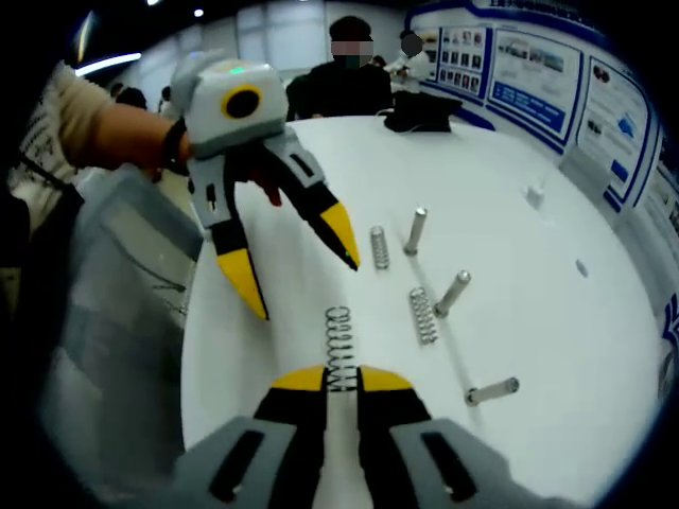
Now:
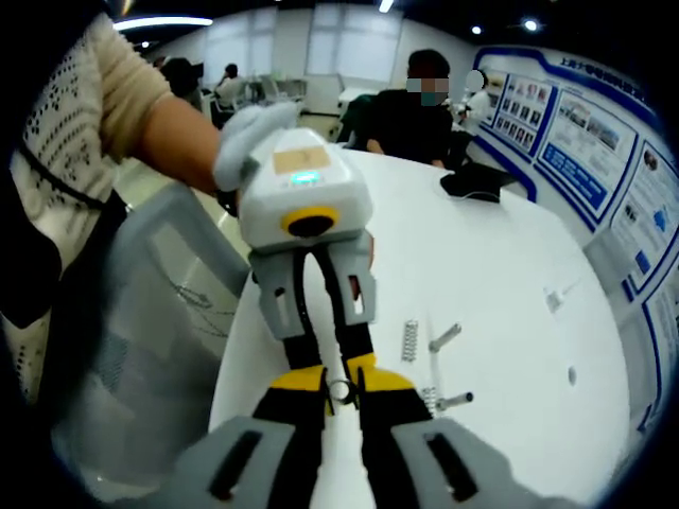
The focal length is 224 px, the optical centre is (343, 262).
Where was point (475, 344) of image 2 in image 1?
[457, 240]
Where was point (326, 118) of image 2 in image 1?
hidden
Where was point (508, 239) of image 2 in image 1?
[466, 155]
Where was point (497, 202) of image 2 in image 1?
[447, 130]
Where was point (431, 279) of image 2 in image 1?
[389, 194]
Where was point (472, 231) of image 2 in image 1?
[425, 153]
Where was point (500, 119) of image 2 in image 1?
[442, 71]
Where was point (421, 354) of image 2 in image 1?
[397, 258]
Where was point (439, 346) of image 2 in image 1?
[413, 242]
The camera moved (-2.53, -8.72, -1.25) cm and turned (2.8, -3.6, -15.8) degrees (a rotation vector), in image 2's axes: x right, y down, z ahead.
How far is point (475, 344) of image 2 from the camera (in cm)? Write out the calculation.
In image 1: (457, 240)
Lens distortion: too large to triangulate
Depth ≈ 25.8 cm
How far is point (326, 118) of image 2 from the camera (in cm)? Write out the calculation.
In image 1: hidden, so can't triangulate
Depth ≈ 375.5 cm
